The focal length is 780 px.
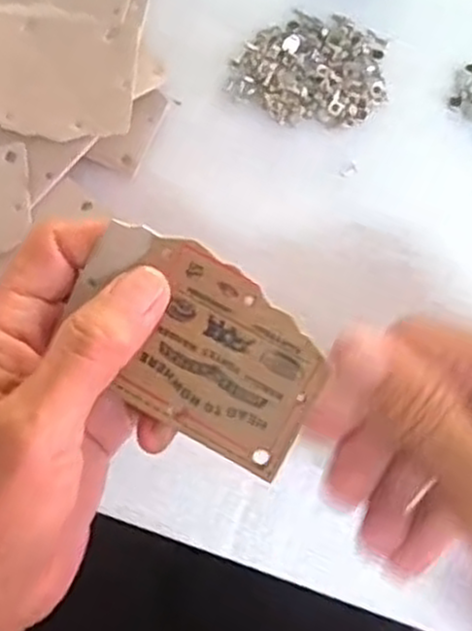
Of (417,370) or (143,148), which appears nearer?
(417,370)

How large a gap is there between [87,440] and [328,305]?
11.9 centimetres

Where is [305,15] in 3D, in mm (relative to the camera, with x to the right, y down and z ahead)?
(34, -146, 374)

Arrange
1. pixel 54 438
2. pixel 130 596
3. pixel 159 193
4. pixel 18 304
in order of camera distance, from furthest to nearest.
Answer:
pixel 130 596 → pixel 159 193 → pixel 18 304 → pixel 54 438

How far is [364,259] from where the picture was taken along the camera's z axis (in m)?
0.34

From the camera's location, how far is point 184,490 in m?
0.31

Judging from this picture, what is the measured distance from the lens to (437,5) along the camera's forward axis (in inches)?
15.12

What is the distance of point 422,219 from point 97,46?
0.16m

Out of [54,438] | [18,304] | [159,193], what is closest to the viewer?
[54,438]

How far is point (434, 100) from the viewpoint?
36.6cm

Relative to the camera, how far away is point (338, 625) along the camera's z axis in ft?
1.49

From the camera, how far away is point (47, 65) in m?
0.33

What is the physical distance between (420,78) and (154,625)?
325mm

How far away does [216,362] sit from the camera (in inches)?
9.77

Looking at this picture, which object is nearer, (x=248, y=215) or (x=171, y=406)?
(x=171, y=406)

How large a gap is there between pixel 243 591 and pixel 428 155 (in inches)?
10.50

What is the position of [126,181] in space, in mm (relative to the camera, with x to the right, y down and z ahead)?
(-49, -60, 342)

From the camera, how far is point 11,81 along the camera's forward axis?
32.1 centimetres

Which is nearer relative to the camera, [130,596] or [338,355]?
[338,355]

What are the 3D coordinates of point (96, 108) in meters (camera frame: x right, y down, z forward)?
(-0.060, -0.089, 0.325)

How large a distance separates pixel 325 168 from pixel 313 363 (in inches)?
5.37

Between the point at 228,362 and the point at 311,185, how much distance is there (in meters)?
0.13

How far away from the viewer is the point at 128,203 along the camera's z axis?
34.0cm
